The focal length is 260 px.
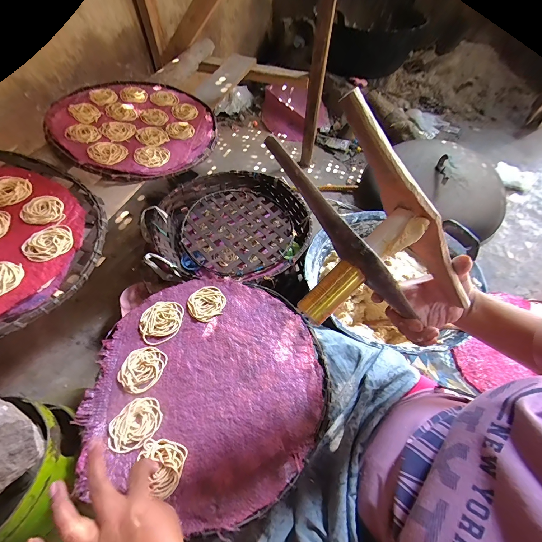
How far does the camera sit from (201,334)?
0.46m

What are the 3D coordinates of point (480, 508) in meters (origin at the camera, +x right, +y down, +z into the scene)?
(0.167, 0.190, 0.212)

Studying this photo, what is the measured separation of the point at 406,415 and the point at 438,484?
0.526 feet

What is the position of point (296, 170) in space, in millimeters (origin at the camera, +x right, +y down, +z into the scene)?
(24, -92, 243)

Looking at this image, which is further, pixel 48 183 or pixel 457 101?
pixel 457 101

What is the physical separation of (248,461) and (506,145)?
5.193 ft

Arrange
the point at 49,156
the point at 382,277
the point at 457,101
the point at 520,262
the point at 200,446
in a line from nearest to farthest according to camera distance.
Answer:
the point at 382,277 → the point at 200,446 → the point at 49,156 → the point at 520,262 → the point at 457,101

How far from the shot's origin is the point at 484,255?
2.815 feet

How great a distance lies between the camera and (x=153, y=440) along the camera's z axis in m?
0.36

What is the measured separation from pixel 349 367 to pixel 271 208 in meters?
0.55

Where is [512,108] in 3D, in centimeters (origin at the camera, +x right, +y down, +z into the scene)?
(117.2, -78.7, 128.1)

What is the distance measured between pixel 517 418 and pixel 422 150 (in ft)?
3.20

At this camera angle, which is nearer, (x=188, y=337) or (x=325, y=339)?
(x=188, y=337)

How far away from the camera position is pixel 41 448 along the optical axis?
0.33 m

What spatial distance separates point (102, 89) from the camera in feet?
2.28

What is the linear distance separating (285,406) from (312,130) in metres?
0.99

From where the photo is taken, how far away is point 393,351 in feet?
1.71

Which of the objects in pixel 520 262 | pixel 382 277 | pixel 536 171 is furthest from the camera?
pixel 536 171

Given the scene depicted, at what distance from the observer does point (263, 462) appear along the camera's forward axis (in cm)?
34.3

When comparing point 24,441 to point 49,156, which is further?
point 49,156

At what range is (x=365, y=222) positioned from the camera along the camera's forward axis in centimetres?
78.2

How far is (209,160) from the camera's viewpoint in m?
1.19

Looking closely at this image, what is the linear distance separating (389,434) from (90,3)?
1309 millimetres
